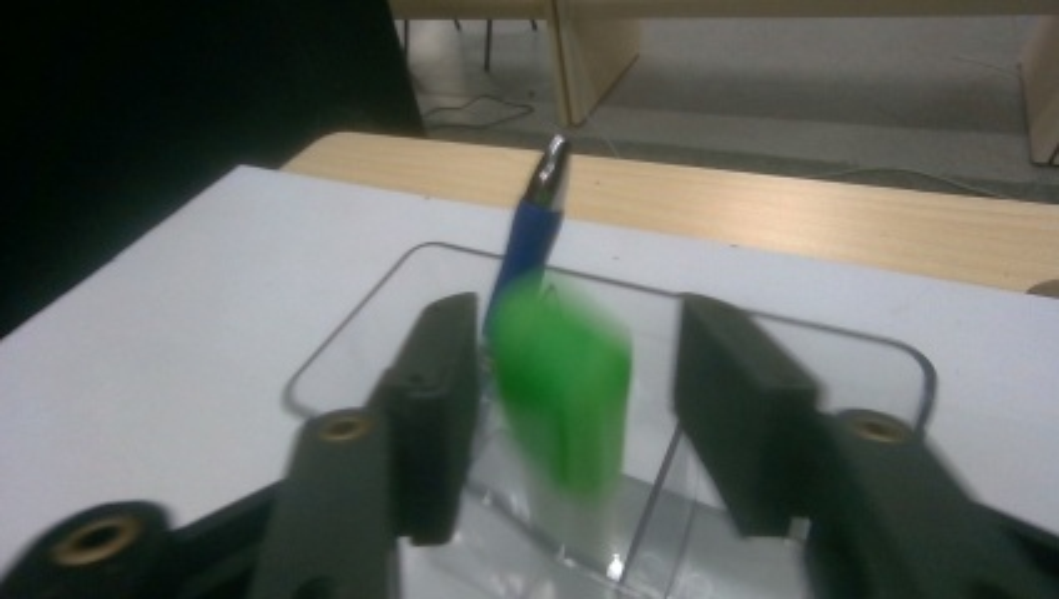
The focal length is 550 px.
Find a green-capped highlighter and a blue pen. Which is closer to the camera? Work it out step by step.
Green-capped highlighter: pixel (560, 345), depth ≈ 9.5 cm
Blue pen: pixel (538, 213), depth ≈ 11.6 cm
Depths: 9.5 < 11.6
Closer to the camera: green-capped highlighter
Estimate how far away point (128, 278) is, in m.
0.361
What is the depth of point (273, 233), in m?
0.369
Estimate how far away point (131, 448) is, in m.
0.258
